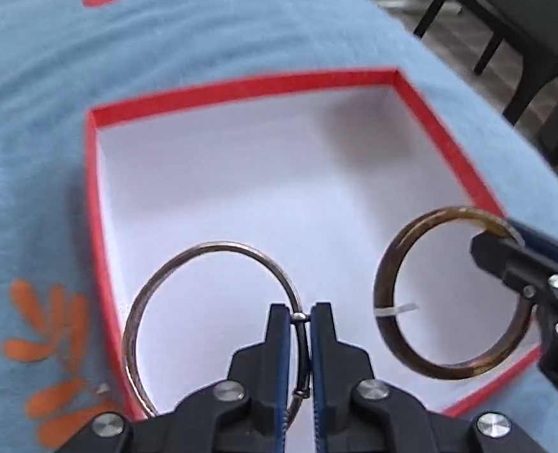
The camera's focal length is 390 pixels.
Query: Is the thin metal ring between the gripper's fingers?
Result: Yes, it's between the fingers.
Query: Which is at less depth: point (308, 213) or point (131, 78)?
Result: point (308, 213)
Query: distance camera the red box at pixel (93, 190)
Report lengths in millimeters. Leave out the unit.
Result: 175
Query: please estimate depth for point (190, 375)
Report lengths in millimeters. Leave out the unit.
Result: 170
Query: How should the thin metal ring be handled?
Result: Grip its band gently so that it doesn't bend.
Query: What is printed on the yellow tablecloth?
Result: The cloth is blue, with orange leaf-like shapes.
Query: What distance separates point (192, 346) from the red box at pixel (93, 190) (millimeters)? Leave out the unit.
Result: 89
